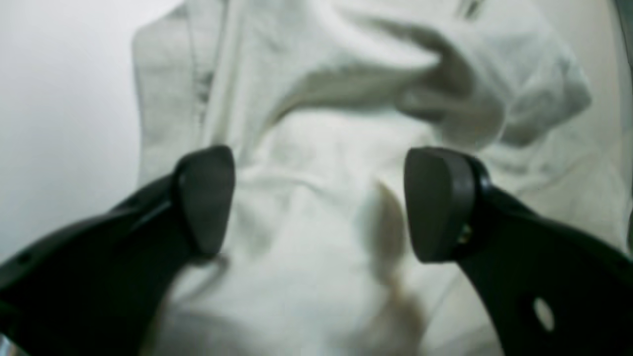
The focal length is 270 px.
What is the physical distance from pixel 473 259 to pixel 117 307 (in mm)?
92

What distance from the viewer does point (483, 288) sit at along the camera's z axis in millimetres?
73

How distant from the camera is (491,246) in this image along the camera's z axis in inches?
2.78

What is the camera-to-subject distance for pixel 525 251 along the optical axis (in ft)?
0.20

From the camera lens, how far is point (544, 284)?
57mm

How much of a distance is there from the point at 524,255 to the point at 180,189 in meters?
0.09

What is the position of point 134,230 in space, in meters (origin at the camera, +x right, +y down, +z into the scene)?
(-0.044, 0.011, 0.062)

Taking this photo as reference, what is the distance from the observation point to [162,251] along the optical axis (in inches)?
2.83

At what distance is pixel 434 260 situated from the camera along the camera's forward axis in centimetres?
8.4

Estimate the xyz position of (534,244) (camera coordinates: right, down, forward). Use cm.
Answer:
(4.7, 1.4, 5.9)

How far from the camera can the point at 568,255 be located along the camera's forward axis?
0.05 m

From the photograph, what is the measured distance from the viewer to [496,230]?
6.9cm

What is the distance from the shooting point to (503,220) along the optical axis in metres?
0.07

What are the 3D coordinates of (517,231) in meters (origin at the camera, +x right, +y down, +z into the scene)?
(0.046, 0.012, 0.063)

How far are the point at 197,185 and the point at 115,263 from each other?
2.8cm
